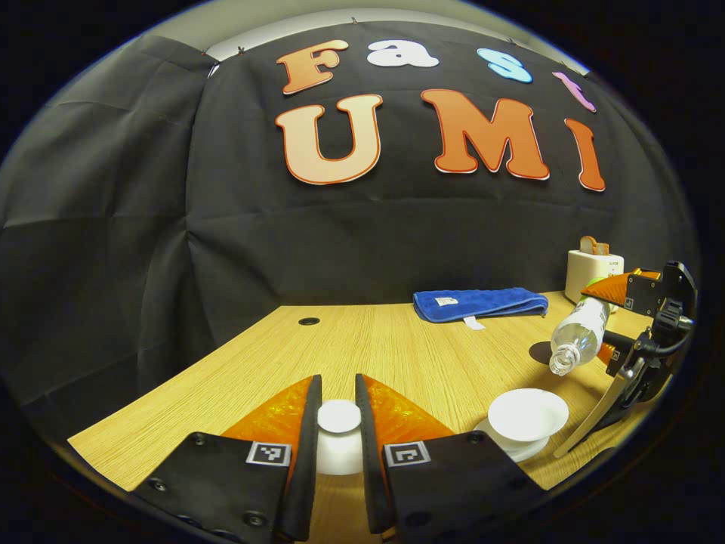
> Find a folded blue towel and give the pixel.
(479,304)
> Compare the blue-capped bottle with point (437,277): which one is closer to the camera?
not in the image
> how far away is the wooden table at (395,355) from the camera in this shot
39.6 cm
